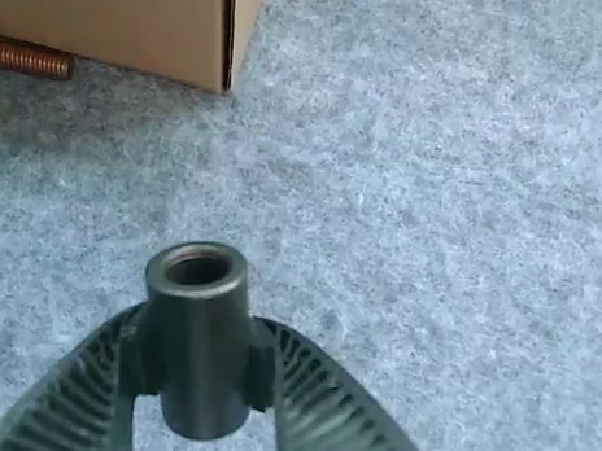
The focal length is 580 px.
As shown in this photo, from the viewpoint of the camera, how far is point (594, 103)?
0.215 metres

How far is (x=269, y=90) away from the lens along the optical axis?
0.681ft

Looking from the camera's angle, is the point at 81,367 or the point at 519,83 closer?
the point at 81,367

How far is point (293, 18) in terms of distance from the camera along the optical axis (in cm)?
21.7

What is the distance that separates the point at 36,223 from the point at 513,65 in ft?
0.574

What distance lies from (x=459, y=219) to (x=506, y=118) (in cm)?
4.3

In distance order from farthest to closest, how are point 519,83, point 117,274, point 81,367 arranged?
point 519,83 > point 117,274 > point 81,367

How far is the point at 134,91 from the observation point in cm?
20.3

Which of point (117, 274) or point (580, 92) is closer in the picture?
point (117, 274)

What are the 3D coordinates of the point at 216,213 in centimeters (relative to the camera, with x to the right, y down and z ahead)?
(-2.8, -0.4, 19.2)

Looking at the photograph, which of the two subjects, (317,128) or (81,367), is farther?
(317,128)

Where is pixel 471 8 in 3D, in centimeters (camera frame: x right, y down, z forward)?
(6.4, -8.1, 22.1)

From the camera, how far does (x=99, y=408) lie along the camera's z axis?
93mm

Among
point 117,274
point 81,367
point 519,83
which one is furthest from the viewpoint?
point 519,83

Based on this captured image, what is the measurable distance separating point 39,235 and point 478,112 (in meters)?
0.155

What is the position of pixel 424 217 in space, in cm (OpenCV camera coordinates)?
(4.1, -0.3, 19.8)

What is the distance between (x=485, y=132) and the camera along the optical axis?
20.9 cm

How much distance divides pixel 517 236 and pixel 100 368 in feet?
0.475

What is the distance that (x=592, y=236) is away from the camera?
200 millimetres

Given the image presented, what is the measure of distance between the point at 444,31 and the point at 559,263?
0.093m

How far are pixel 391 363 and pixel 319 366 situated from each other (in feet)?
0.260

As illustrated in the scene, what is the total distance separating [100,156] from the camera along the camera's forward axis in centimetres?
19.5

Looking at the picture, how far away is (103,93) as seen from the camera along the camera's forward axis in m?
0.202
